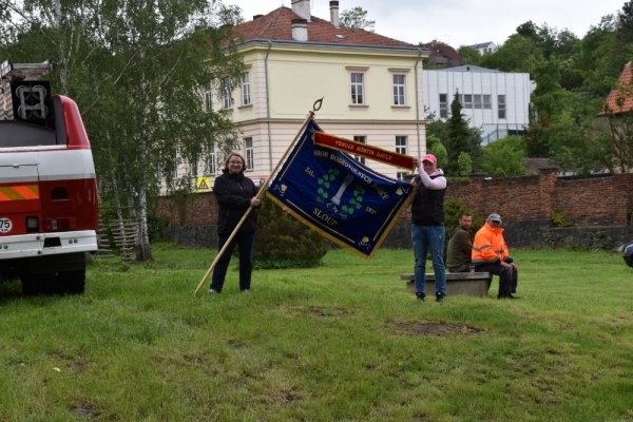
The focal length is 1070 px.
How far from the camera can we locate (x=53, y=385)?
27.2 feet

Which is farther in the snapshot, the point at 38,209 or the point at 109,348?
the point at 38,209

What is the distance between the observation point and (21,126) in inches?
500

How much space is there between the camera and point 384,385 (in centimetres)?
885

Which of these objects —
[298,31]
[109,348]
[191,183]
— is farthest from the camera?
[298,31]

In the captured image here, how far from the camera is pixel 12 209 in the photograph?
12.0 meters

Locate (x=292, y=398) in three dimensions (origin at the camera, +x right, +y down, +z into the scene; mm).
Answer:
(-189, 1487, 8508)

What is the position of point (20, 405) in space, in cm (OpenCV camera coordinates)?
(-216, 142, 780)

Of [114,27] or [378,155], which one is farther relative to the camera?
[114,27]

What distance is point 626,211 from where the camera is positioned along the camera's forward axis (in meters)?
34.1

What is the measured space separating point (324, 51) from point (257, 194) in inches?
1762

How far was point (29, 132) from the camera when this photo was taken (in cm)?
1262

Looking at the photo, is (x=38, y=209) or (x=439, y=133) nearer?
(x=38, y=209)

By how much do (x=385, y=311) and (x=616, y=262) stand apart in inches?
797

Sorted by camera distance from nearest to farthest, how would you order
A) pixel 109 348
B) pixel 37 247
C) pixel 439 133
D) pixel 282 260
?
1. pixel 109 348
2. pixel 37 247
3. pixel 282 260
4. pixel 439 133

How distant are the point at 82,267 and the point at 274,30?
148 feet

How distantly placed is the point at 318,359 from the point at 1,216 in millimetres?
4542

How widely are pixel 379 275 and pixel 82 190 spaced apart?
16.5 meters

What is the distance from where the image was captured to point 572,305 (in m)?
14.5

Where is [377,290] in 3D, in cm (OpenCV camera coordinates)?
(82, 108, 1446)

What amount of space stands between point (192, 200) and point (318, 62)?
16.5m

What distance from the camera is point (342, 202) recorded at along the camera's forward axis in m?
12.8

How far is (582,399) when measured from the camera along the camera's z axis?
914cm
